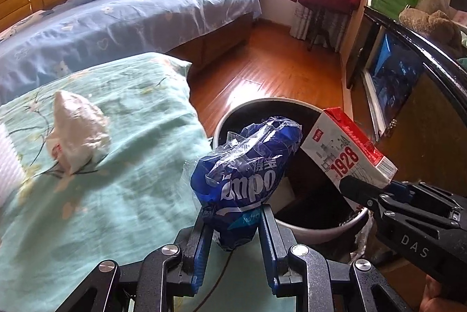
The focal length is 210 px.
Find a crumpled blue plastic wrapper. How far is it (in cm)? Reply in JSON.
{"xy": [244, 178], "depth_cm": 10.4}
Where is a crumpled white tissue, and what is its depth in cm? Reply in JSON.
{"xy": [79, 134], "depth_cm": 14.0}
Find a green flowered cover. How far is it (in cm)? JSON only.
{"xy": [89, 206], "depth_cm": 14.1}
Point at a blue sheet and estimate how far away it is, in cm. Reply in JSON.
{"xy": [123, 30], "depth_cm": 49.5}
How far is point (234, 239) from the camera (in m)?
0.105
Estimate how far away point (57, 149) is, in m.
0.145
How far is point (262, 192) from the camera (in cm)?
10.9
